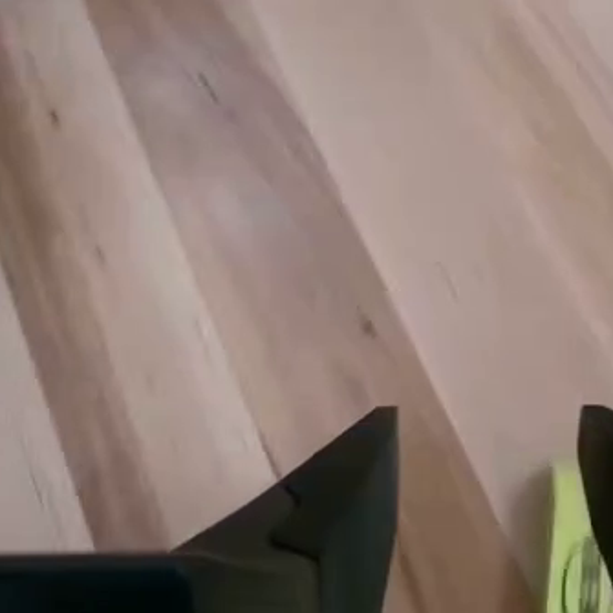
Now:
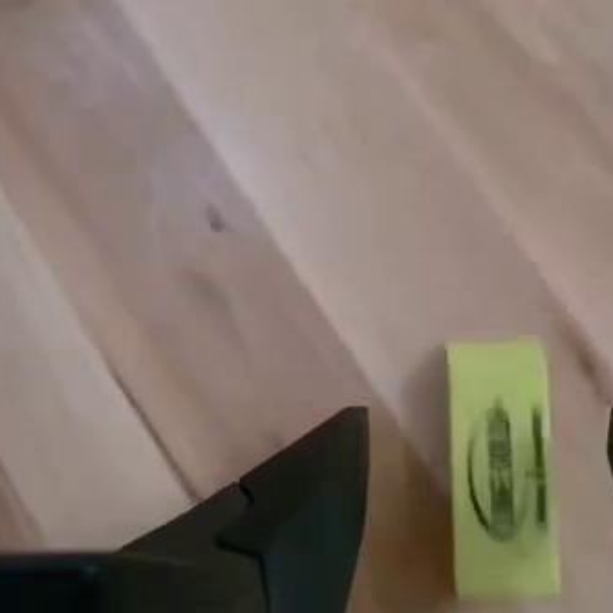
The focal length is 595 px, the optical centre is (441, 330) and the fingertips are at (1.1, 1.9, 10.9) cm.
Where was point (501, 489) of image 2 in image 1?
[588, 607]
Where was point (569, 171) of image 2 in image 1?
out of view
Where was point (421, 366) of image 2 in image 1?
[528, 483]
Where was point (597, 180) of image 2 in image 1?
out of view
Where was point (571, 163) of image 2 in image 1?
out of view
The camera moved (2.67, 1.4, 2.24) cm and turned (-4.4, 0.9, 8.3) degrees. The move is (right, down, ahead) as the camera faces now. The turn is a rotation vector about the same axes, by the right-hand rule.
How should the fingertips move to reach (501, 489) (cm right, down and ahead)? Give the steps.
Match in image 1: (588, 607)
Lens distortion: small
With the camera's turn undone = (588, 607) rotated by (4.4, -0.9, -8.3) degrees = (608, 530)
Disparity in x = 608 - 501 = 107 px
Pixels from centre = 608 - 441 = 167 px
Depth = (focal length × move right - pixels from centre × move ahead) / disparity = (595 × 2.67 - 167 × 2.24) / 107 = (1588.65 - 374.08) / 107 = 1214.57 / 107 = 11.4 cm
Right of the camera = (x - centre x) × depth / focal length = (501 - 441) × 11.4 / 595 = 1.1 cm
Down from the camera = (y - centre y) × depth / focal length = (489 - 330) × 11.4 / 595 = 3.0 cm
Offset = (right, down, depth) - fingertips = (1.1, 3.0, 11.4) - (1.1, 1.9, 10.9) = (0.0, 1.1, 0.5) cm
Between the fingers? maybe
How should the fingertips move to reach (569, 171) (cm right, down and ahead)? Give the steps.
Match in image 1: out of view, so can't triangulate
Estimated depth ≈ 13.3 cm
Right of the camera = (x - centre x) × depth / focal length = (569 - 441) × 13.3 / 595 = 2.9 cm
Down from the camera = (y - centre y) × depth / focal length = (171 - 330) × 13.3 / 595 = -3.6 cm
Offset = (right, down, depth) - fingertips = (2.9, -3.6, 13.3) - (1.1, 1.9, 10.9) = (1.8, -5.5, 2.4) cm
Between the fingers? no
